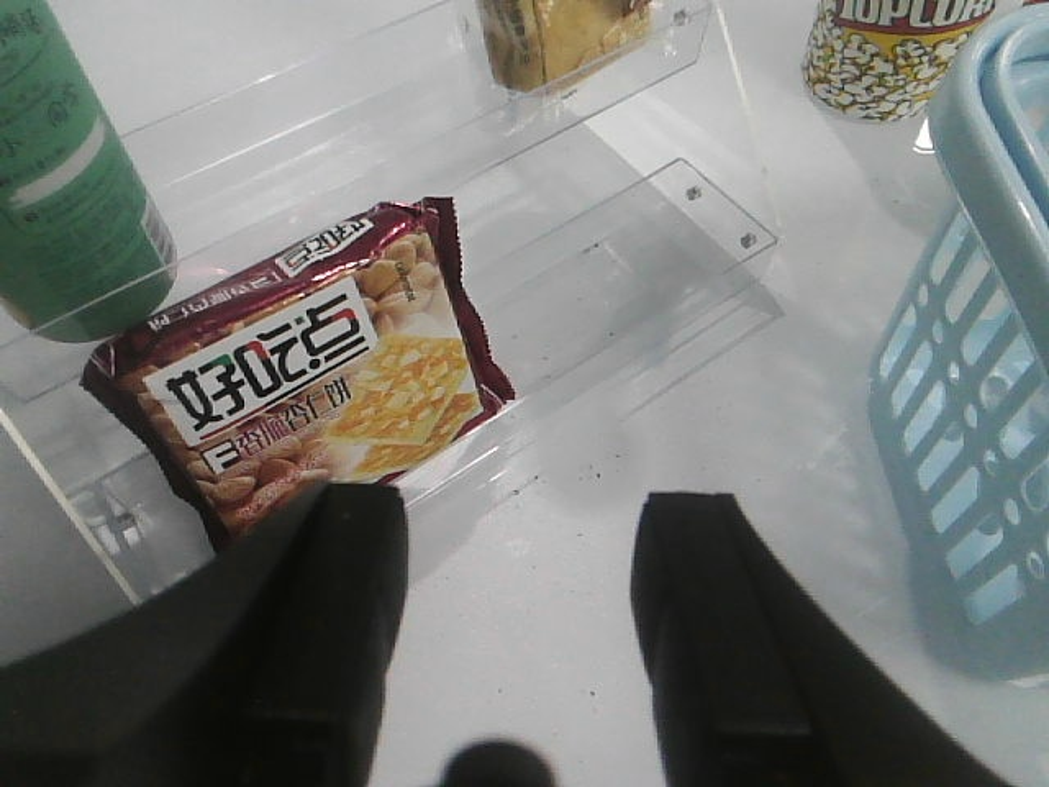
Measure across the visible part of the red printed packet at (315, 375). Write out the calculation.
Real span ~ 13.3 cm
Edge pixels: (156, 455), (467, 300)
Span in pixels = sqrt((467 - 156)**2 + (455 - 300)**2) = 347 px
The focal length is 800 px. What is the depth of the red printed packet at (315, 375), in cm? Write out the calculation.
Distance from the camera = focal length * real span / span in pixels = 800 * 13.3 / 347 = 30.7 cm
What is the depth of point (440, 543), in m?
0.373
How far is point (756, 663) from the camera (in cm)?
8.0
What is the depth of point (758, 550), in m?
0.100
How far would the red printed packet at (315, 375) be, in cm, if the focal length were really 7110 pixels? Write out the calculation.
Distance from the camera = focal length * real span / span in pixels = 7110 * 13.3 / 347 = 272.5 cm
